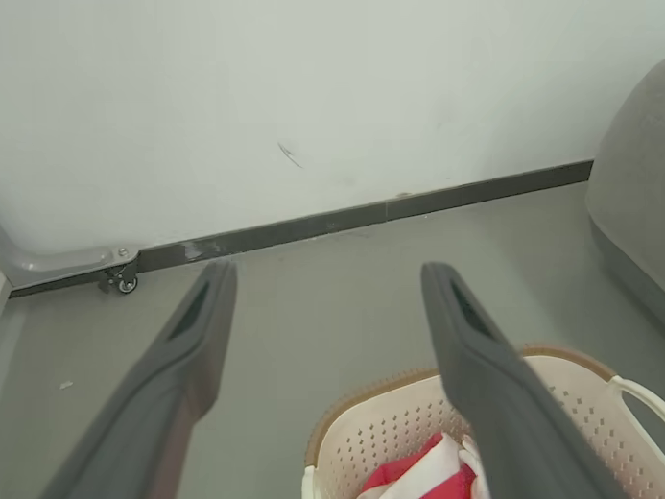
From the surface at [215, 127] to the surface at [619, 185] it is 59.0 centimeters.
The distance from the camera to the surface at [17, 443] is 61.7 centimeters.
From where the picture was taken, the surface at [215, 127] is about 73.8 centimeters away.
